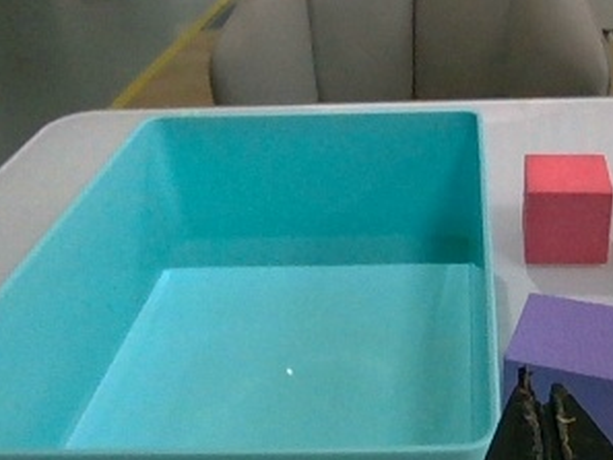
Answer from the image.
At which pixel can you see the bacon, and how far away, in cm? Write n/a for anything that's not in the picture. n/a
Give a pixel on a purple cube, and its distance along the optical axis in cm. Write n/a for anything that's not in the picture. (570, 355), 39.0 cm
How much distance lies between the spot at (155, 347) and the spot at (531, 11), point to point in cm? 63.8 cm.
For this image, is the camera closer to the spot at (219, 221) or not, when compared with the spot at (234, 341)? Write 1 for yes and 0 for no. 0
